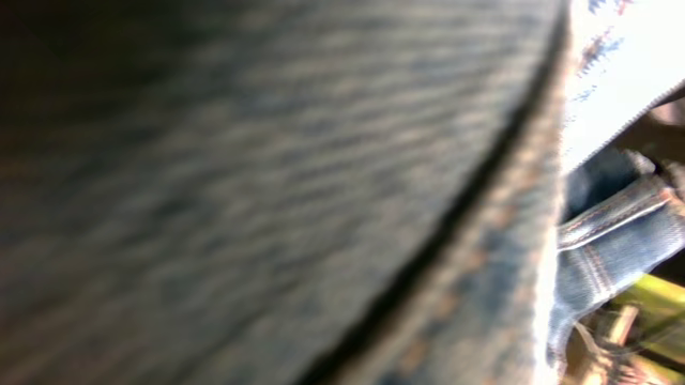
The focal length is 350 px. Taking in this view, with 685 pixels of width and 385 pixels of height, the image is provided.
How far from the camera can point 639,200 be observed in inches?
13.04

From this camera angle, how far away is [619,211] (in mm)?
331

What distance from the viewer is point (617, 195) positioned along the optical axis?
33.9 cm

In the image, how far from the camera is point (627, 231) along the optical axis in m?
0.322

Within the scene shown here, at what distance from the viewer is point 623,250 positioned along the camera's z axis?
32.0 cm
